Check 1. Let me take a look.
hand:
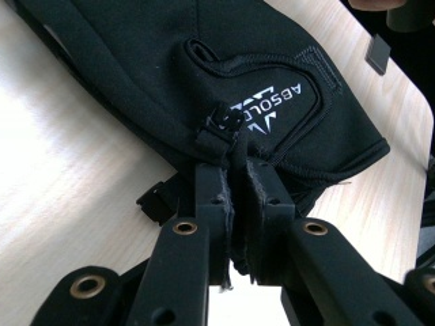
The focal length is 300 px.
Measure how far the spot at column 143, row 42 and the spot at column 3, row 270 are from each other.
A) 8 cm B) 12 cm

A

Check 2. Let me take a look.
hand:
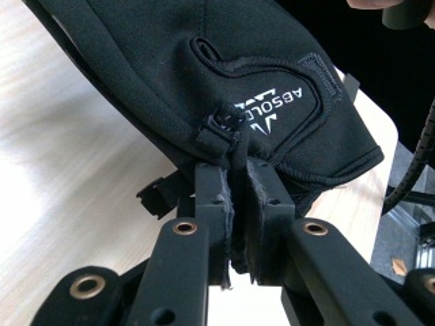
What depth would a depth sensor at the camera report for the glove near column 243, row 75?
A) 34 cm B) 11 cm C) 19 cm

B

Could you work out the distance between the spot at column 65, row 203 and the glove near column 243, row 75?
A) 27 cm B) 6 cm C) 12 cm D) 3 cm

C

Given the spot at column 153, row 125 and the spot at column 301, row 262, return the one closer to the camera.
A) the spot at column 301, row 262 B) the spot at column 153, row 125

A

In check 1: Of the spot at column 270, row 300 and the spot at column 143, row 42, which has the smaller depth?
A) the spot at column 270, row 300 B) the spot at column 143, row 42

B

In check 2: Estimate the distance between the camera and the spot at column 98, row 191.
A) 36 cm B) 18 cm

B

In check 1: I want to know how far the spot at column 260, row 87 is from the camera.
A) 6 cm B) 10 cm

B

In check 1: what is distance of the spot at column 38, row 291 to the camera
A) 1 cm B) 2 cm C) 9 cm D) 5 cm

C

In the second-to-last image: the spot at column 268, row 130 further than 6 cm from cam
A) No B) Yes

B

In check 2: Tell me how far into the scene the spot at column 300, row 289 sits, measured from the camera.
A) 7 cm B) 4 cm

A

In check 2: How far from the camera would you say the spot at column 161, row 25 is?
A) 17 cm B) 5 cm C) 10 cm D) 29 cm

C

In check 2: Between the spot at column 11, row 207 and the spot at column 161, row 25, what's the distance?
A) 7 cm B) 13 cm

B

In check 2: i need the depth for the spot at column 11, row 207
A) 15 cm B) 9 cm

A

